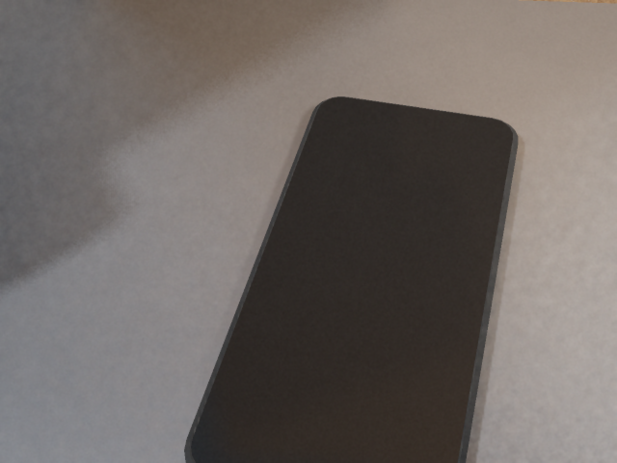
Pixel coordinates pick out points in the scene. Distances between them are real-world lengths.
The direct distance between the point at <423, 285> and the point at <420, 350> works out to 22 mm.
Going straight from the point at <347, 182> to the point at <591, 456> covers 110 mm.
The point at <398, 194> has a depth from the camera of 271 mm.
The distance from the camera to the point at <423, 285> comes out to 248 mm.
